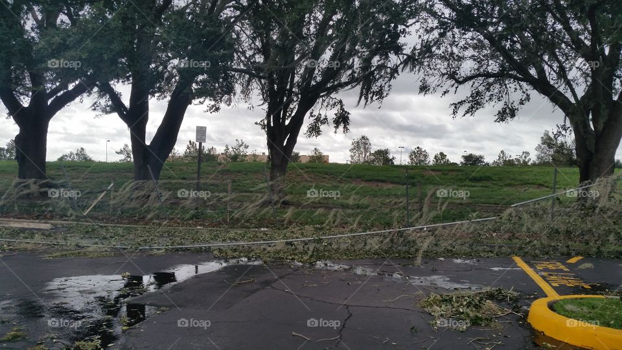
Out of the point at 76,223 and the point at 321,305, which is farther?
the point at 76,223

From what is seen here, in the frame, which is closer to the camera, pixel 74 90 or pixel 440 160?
pixel 74 90

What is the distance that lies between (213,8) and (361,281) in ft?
50.9

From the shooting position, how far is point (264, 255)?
435 inches

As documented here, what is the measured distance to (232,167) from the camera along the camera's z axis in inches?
1187

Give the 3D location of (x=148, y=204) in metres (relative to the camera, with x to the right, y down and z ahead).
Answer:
(-5.96, 1.08, 18.56)

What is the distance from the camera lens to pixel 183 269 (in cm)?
940

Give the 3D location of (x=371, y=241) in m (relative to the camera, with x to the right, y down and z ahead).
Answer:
(1.43, 1.57, 11.96)

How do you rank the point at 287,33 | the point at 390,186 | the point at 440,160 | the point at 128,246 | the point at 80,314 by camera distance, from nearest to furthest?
the point at 80,314
the point at 128,246
the point at 287,33
the point at 390,186
the point at 440,160

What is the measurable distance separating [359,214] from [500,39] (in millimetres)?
8226

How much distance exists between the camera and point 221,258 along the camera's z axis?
10680 millimetres

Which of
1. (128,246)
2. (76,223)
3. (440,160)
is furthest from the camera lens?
(440,160)

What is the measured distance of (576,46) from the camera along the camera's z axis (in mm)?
17453

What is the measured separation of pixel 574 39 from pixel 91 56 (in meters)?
16.2

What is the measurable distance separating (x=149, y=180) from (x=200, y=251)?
8.58 metres

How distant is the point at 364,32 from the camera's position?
711 inches

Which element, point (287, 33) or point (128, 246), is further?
point (287, 33)

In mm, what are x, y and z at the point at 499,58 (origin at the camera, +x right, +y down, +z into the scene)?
(7301, -4521, 19531)

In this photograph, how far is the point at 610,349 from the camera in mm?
5184

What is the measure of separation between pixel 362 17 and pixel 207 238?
9820mm

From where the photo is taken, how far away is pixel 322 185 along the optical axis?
2491 cm

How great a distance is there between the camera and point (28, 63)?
18.8 meters

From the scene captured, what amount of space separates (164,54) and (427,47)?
32.7ft
